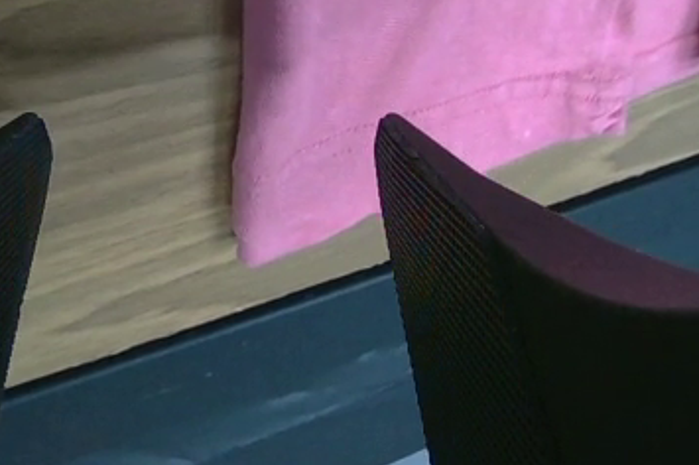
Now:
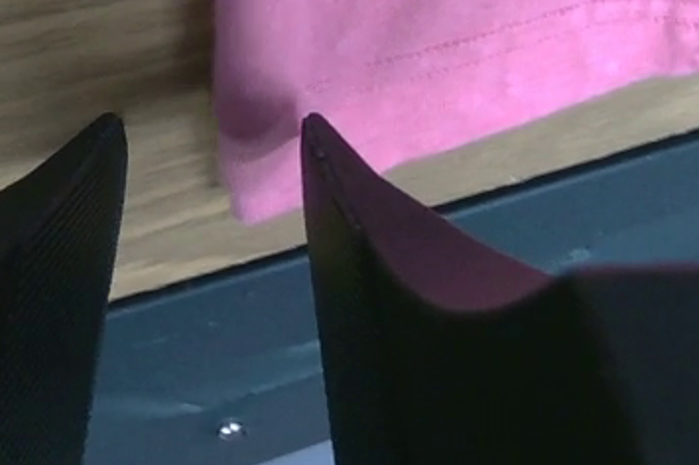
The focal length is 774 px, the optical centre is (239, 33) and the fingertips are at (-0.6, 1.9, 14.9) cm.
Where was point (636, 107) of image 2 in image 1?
[549, 170]
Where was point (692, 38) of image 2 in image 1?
[584, 109]
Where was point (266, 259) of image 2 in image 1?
[260, 307]
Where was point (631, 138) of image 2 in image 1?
[546, 198]
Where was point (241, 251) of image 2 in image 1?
[241, 299]
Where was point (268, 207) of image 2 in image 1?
[270, 253]
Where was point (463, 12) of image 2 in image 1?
[419, 89]
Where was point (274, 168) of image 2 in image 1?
[278, 213]
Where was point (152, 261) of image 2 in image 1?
[169, 308]
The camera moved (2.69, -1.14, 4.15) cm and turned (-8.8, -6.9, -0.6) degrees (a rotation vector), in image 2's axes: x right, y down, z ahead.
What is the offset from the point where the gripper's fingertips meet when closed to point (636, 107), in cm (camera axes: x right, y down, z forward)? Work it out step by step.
In image 1: (549, 170)
Lens distortion: small
Without the rotation = (549, 170) rotated by (8.8, 6.9, 0.6) degrees = (656, 58)
Shift in y = 58 - 107 = -49 px
Pixels from centre = 58 - 33 = 25 px
Depth = (focal length · move down - pixels from centre · move ahead) / shift = (774 · (-1.14) - 25 · 4.15) / (-49) = (-882.36 - 103.75) / (-49) = -986.11 / (-49) = 20.1 cm
Right of the camera = (x - centre x) · depth / focal length = (636 - 239) · 20.1 / 774 = 10.3 cm
Down from the camera = (y - centre y) · depth / focal length = (107 - 33) · 20.1 / 774 = 1.9 cm
Offset = (right, down, depth) - fingertips = (10.3, 1.9, 20.1) - (-0.6, 1.9, 14.9) = (10.9, 0.0, 5.2) cm
Between the fingers? no
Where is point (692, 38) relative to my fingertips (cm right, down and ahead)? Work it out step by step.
In image 1: (584, 109)
Lens distortion: small
Without the rotation = (584, 109) rotated by (8.8, 6.9, 0.6) degrees = (701, -5)
Shift in y = -5 - 38 = -43 px
Pixels from centre = -5 - 33 = -38 px
Depth = (focal length · move down - pixels from centre · move ahead) / shift = (774 · (-1.14) - (-38) · 4.15) / (-43) = (-882.36 - (-157.7)) / (-43) = -724.66 / (-43) = 16.9 cm
Right of the camera = (x - centre x) · depth / focal length = (692 - 239) · 16.9 / 774 = 9.9 cm
Down from the camera = (y - centre y) · depth / focal length = (38 - 33) · 16.9 / 774 = 0.1 cm
Offset = (right, down, depth) - fingertips = (9.9, 0.1, 16.9) - (-0.6, 1.9, 14.9) = (10.5, -1.8, 2.0) cm
Between the fingers? no
